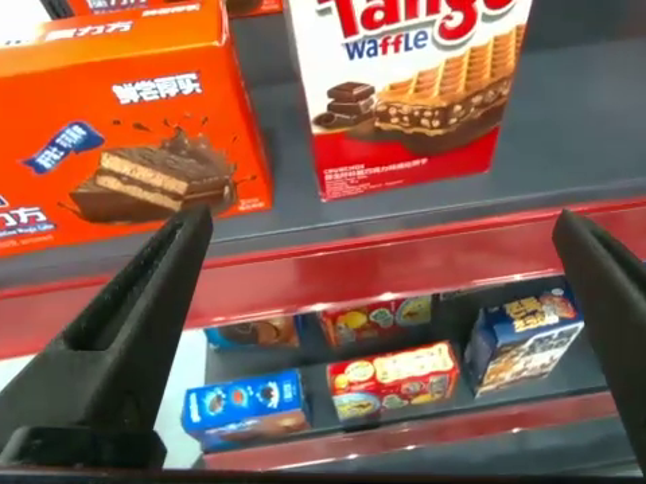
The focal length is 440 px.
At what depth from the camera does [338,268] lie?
233mm

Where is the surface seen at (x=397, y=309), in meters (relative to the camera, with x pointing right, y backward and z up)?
(0.100, -0.577, -0.090)

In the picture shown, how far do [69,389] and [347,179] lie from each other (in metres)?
0.177

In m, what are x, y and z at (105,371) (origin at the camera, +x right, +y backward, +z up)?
(-0.037, -0.077, -0.022)

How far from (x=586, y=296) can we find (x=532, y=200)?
0.134m

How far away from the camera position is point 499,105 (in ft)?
0.684

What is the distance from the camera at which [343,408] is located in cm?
52.2

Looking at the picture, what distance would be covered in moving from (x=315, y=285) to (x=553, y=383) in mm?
458

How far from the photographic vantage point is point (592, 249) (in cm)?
10.3

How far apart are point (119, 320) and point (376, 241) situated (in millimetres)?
154

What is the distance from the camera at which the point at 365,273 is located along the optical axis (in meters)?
0.235

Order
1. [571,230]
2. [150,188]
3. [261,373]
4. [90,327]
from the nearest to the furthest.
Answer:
[90,327] → [571,230] → [150,188] → [261,373]

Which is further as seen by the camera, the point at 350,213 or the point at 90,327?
the point at 350,213

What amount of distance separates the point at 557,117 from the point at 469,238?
0.351 ft

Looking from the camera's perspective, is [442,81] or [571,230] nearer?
[571,230]

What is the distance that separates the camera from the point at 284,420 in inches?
20.02

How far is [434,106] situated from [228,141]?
0.318ft

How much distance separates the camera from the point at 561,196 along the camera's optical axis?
227 millimetres

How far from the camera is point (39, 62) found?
0.564ft

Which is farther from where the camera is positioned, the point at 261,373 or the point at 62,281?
the point at 261,373

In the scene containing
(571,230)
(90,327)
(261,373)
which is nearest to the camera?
(90,327)

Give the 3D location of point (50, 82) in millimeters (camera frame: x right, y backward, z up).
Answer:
(-105, -174, 61)

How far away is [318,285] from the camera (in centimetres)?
23.8
